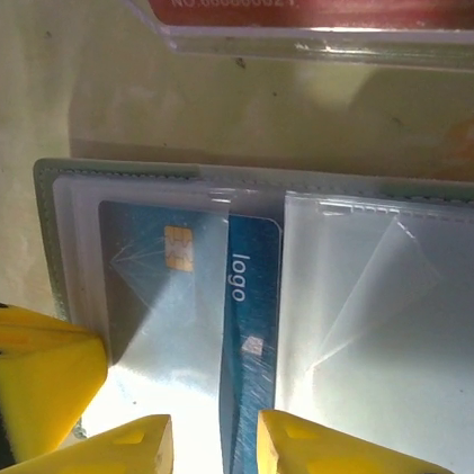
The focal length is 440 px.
What's the hand-relative offset to the red card near 418,10?
1) 31mm to the left, then 79mm down, then 9mm forward
2) 31mm to the right, then 79mm up, then 9mm forward
3) 31mm to the right, then 79mm down, then 9mm forward
4) 31mm to the left, then 79mm up, then 9mm forward
Answer:
2
Find: distance between gripper tips and the blue credit card near 255,238.
1) 43mm
2) 111mm
3) 69mm
Answer:
1
